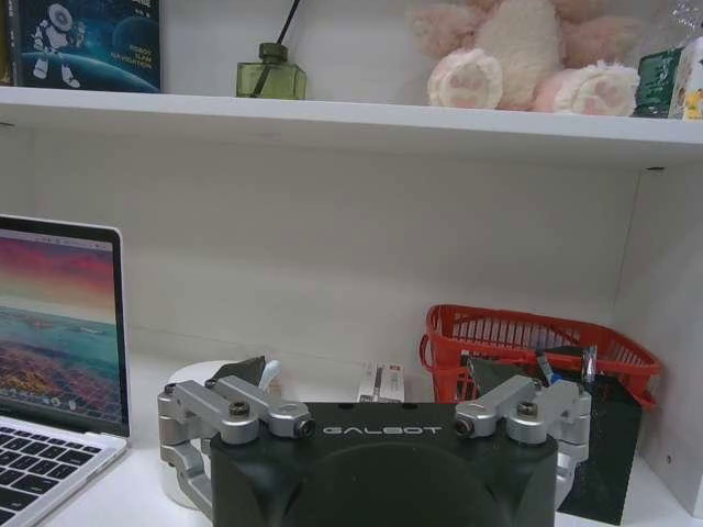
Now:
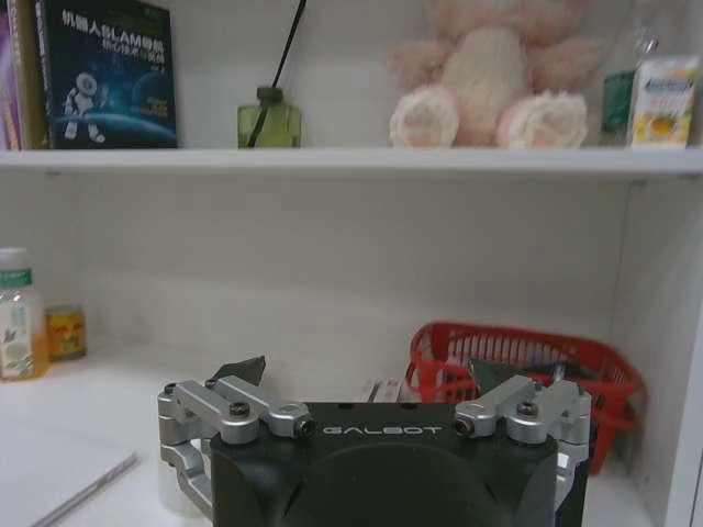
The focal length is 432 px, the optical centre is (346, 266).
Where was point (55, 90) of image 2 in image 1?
[22, 19]
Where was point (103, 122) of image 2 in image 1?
[79, 65]
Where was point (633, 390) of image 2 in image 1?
[657, 370]
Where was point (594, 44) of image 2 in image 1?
[632, 22]
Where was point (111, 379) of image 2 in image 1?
hidden
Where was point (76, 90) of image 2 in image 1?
[48, 23]
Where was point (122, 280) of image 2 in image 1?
hidden
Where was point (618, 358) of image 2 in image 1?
[628, 341]
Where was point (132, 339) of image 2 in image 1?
hidden
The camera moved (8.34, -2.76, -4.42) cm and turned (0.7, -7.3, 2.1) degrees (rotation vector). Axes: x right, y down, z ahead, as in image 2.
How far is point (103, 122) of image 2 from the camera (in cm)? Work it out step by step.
Same point in image 1: (79, 65)
Lens distortion: small
Without the rotation = (79, 65) rotated by (-0.7, 7.3, -2.1) degrees = (145, 93)
Parallax in x = 145 - 103 = 42 px
Pixels from centre = 145 - 346 = -201 px
Depth = (focal length × move right - pixels from centre × move ahead) / parallax = (432 × 8.34 - (-201) × (-4.42)) / 42 = (3602.88 - 888.42) / 42 = 2714.46 / 42 = 64.6 cm
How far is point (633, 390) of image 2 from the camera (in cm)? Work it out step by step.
Same point in image 1: (657, 370)
Lens distortion: small
Without the rotation = (657, 370) rotated by (-0.7, 7.3, -2.1) degrees = (755, 374)
Parallax in x = 755 - 633 = 122 px
Pixels from centre = 755 - 346 = 409 px
Depth = (focal length × move right - pixels from centre × move ahead) / parallax = (432 × 8.34 - 409 × (-4.42)) / 122 = (3602.88 - (-1807.78)) / 122 = 5410.66 / 122 = 44.3 cm
